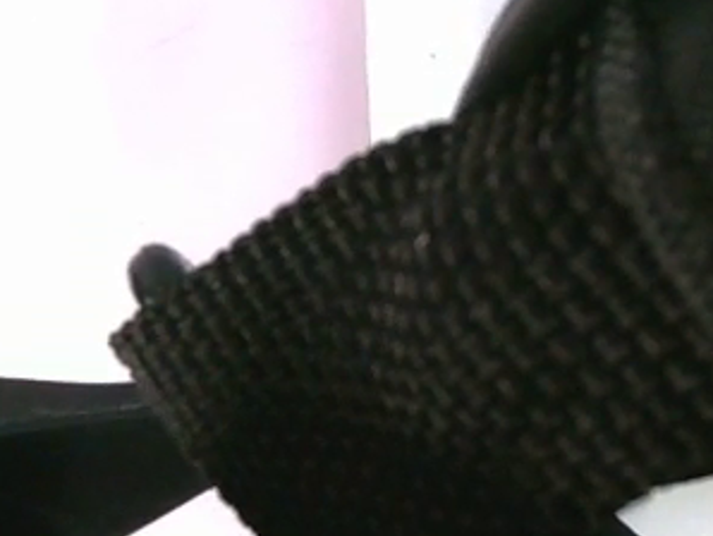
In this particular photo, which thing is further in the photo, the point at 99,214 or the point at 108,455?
the point at 99,214

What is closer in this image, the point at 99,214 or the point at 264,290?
the point at 264,290

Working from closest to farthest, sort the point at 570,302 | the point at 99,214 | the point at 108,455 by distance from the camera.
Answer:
1. the point at 570,302
2. the point at 108,455
3. the point at 99,214

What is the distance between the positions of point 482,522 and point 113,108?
0.65m

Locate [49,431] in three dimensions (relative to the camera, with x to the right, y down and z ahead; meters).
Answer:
(-0.054, 0.029, 0.173)

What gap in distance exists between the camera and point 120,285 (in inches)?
27.85

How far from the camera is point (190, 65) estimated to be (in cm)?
69.3

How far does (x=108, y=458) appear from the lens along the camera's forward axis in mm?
183

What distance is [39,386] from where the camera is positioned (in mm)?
174

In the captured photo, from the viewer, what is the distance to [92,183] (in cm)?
69.0

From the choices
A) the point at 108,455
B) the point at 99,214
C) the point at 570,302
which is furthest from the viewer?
the point at 99,214

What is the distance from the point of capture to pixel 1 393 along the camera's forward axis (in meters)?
0.18

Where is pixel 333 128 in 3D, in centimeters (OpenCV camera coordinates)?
(-1.8, -10.8, 72.7)

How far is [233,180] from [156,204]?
5.7 centimetres

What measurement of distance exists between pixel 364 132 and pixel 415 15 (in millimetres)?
172

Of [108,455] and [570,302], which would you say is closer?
[570,302]

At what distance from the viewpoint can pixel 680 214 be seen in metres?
0.07

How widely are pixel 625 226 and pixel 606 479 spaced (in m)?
0.02

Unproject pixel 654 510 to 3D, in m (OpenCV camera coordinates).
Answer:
(0.117, 0.096, 0.357)

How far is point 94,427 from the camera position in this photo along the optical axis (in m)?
0.17

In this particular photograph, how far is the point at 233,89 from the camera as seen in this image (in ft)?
2.31

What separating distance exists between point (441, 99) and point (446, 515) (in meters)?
0.48

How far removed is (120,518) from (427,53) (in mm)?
411
